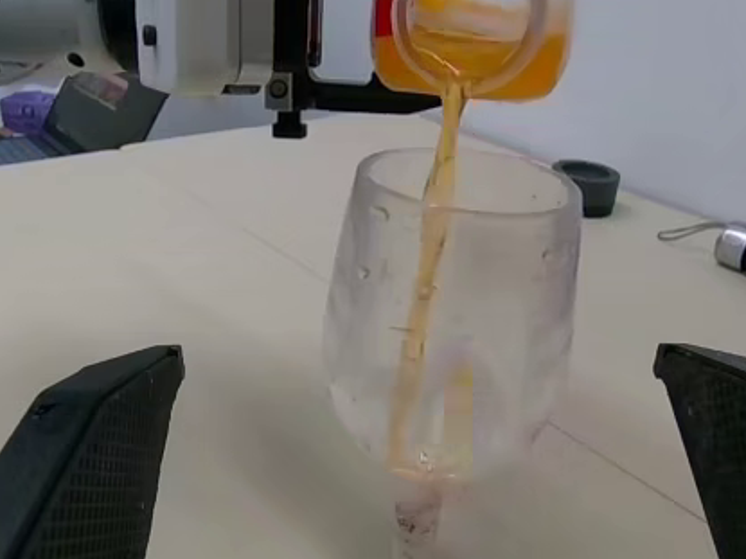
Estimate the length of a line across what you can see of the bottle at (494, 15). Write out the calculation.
Real size ≈ 4.8 cm
Edge pixels: (375, 6), (570, 21)
Size in pixels = sqrt((570 - 375)^2 + (21 - 6)^2) = 196 px
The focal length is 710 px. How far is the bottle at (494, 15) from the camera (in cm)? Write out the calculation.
Depth = focal length * real size / size in pixels = 710 * 4.8 / 196 = 17.4 cm
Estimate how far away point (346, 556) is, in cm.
29.0
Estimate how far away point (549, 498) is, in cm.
32.5
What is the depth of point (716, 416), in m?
0.09
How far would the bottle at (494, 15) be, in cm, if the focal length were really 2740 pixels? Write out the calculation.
Depth = focal length * real size / size in pixels = 2740 * 4.8 / 196 = 67.1 cm
